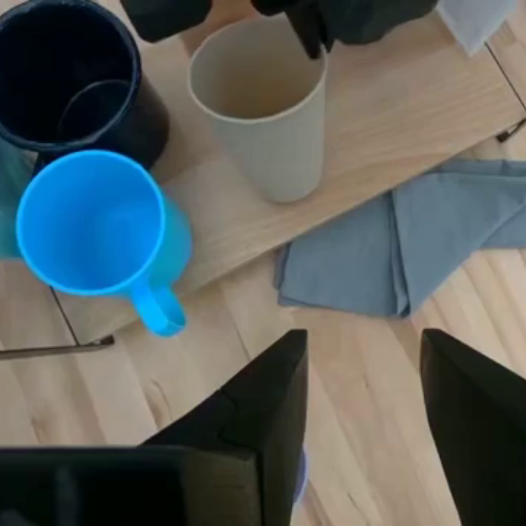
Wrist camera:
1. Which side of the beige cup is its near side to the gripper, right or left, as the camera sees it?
right
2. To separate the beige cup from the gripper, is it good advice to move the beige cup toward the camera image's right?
no
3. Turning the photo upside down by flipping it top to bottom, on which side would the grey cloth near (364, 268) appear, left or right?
right
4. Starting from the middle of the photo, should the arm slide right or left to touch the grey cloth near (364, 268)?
right
